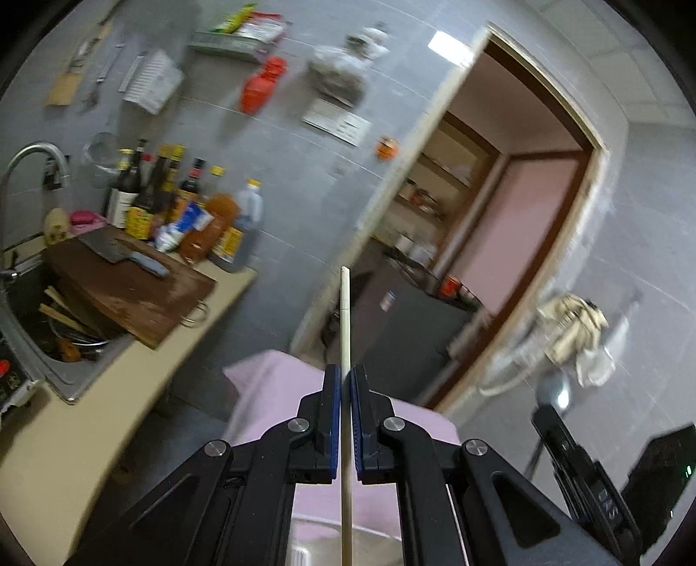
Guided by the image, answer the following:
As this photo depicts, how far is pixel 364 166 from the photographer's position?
0.673 m

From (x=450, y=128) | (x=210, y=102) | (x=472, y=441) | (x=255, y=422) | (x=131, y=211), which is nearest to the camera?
(x=472, y=441)

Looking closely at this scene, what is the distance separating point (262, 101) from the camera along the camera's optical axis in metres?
0.543

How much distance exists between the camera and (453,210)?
1.970 m

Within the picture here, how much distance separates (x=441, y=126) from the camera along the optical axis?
1692 millimetres

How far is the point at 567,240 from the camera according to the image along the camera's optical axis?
0.751 meters

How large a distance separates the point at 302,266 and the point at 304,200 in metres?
0.197

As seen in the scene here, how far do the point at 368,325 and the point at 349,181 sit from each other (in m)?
0.880

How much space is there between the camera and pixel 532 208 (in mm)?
1214

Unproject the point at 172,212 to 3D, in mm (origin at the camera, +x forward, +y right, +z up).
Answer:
(625, -491, 261)

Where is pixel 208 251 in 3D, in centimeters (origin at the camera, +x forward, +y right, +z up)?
(62.9, -35.5, 13.7)

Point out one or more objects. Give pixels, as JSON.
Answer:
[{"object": "sink", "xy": [65, 379]}, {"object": "chopstick", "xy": [345, 314]}]

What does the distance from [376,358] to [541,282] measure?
86.9cm

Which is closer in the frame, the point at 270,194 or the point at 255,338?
the point at 270,194

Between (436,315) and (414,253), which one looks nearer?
(436,315)

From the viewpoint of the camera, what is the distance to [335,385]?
0.331 feet

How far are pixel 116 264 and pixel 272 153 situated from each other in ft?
1.622

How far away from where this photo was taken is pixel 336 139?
0.634 metres
